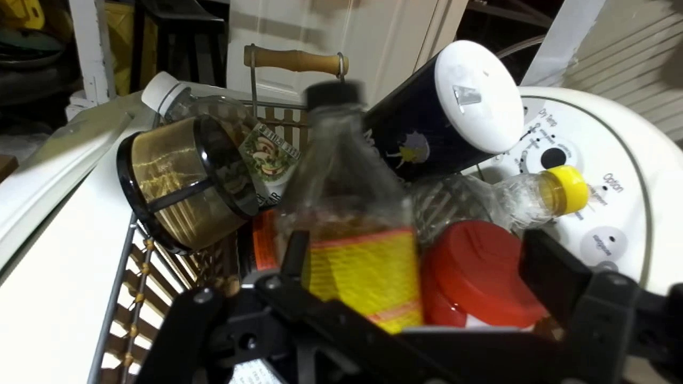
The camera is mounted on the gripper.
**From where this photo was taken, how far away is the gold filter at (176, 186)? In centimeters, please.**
21.9 cm

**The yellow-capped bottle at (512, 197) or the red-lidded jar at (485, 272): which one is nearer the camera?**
The red-lidded jar

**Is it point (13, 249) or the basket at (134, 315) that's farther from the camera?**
Point (13, 249)

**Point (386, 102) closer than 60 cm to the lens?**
Yep

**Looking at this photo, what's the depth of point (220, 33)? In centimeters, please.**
153.6 cm

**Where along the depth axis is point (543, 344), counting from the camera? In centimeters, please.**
9.2 cm

